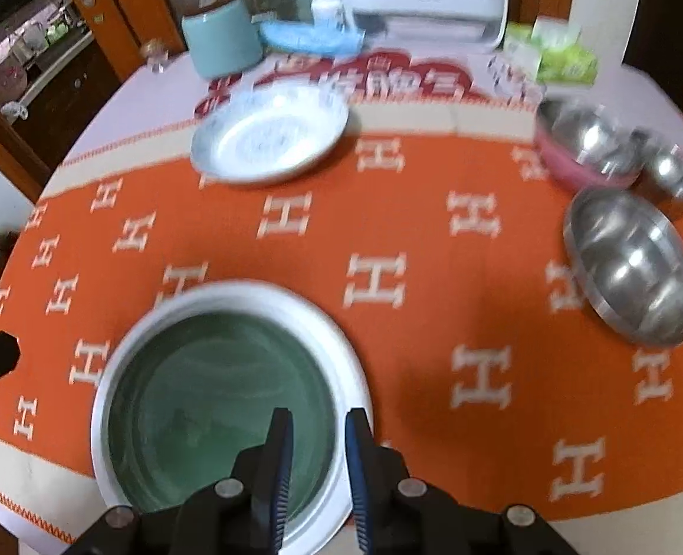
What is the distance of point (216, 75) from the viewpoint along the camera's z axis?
49.5cm

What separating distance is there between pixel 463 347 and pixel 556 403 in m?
0.086

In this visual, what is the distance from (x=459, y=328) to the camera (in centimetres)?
26.0

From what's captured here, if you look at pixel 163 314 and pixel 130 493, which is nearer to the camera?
pixel 130 493

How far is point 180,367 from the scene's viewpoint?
0.257m

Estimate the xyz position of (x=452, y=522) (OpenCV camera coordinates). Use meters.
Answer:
(0.024, 0.050, 0.060)

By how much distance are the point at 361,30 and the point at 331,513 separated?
2.019ft

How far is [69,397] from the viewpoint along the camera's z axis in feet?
0.855

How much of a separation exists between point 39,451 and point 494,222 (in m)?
0.496

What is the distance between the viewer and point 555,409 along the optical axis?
8.68 inches

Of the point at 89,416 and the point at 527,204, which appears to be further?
the point at 527,204

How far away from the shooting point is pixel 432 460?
21.5 centimetres

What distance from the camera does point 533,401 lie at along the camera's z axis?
0.226m

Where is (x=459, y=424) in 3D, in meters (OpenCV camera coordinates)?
(0.084, 0.099, 0.225)

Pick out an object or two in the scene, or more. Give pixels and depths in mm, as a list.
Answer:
- pink bowl (582, 164): 258 mm

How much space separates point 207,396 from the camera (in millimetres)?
244

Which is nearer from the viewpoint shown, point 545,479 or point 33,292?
point 545,479

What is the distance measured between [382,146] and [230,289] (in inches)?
8.62
